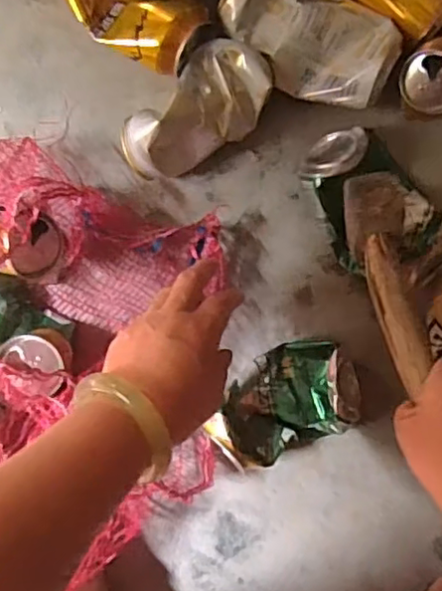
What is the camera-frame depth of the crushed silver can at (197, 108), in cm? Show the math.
Opposite edges: (260, 53), (141, 175)
True span across the view ≈ 14.1 cm
Span in pixels = √((260 - 141)² + (175 - 53)²) = 170 px
Focal length ≈ 630 px
Distance = focal length × true span / span in pixels = 630 × 14.1 / 170 = 52.3 cm
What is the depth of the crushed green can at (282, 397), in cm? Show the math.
Opposite edges: (207, 435), (353, 365)
True span across the view ≈ 13.9 cm
Span in pixels = √((353 - 207)² + (435 - 365)²) = 162 px
Distance = focal length × true span / span in pixels = 630 × 13.9 / 162 = 54.1 cm
